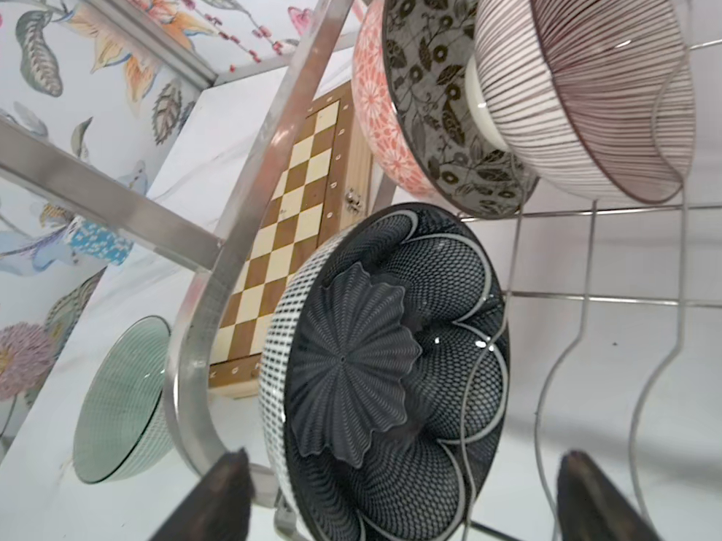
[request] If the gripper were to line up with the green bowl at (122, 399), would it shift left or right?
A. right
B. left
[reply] B
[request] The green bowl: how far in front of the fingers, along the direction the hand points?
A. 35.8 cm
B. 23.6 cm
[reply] B
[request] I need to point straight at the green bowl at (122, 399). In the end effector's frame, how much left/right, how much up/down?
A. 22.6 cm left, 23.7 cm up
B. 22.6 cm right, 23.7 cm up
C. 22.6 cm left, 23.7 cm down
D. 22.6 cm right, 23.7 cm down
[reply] C
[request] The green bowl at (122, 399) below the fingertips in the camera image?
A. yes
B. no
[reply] B
